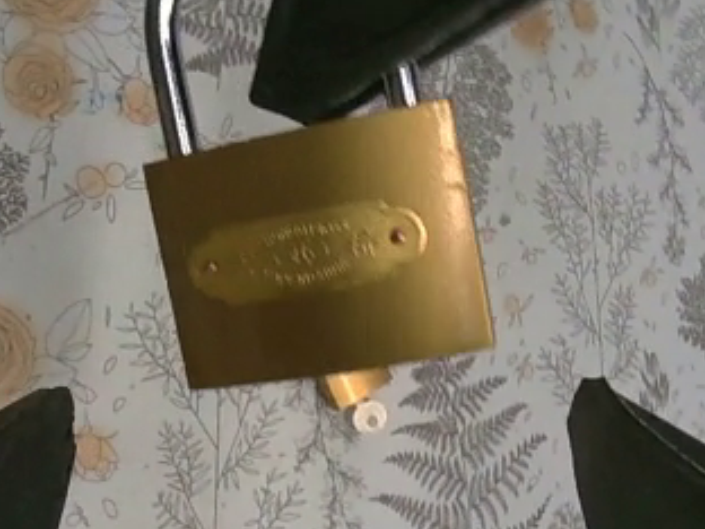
In this image, the depth of point (672, 240) is roughly 19.5 inches.
Out of point (559, 154) and point (240, 114), the one further from the camera is point (559, 154).
Point (566, 218) appears at a camera distance of 18.0 inches.
Point (647, 206) lies at roughly 19.2 inches from the camera.
Looking through the camera, point (536, 521) is about 16.9 inches away.
The camera is separated from point (482, 143) by 17.2 inches.
